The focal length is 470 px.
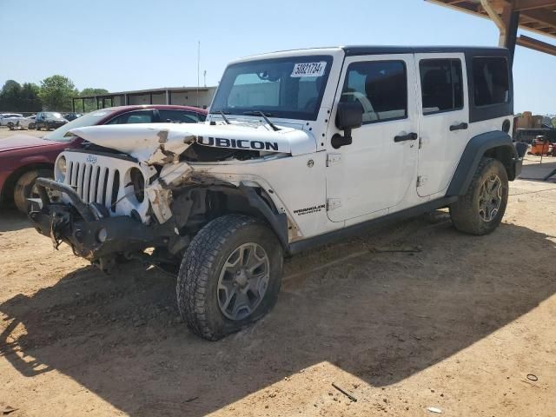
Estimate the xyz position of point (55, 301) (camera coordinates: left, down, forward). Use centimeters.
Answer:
(186, 77, 391)

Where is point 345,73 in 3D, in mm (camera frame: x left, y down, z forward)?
(-539, -1081, 3754)

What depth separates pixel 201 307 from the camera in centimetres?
307

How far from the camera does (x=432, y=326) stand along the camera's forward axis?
3.46m

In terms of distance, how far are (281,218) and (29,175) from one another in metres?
4.59

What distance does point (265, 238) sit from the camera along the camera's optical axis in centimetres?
340

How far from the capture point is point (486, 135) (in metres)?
5.27

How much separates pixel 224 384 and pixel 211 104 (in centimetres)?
296

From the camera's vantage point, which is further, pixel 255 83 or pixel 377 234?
pixel 377 234

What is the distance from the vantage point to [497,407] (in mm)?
2553

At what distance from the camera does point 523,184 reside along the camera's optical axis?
9.56m

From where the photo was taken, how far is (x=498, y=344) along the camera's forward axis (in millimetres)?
3201

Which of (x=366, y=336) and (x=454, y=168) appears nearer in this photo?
(x=366, y=336)

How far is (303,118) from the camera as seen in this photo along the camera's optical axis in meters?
3.68

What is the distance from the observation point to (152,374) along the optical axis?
9.35 ft

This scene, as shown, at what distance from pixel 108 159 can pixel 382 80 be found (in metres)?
2.40

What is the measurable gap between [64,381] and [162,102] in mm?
28341

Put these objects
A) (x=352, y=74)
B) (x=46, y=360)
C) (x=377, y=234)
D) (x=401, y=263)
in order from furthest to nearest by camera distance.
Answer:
1. (x=377, y=234)
2. (x=401, y=263)
3. (x=352, y=74)
4. (x=46, y=360)

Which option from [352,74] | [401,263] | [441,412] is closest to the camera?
[441,412]

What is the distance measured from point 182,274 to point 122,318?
86 cm

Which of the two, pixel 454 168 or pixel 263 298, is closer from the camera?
pixel 263 298

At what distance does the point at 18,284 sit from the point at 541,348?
14.0 feet

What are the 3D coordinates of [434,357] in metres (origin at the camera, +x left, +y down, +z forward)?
(-1.02, 0.96, 3.04)
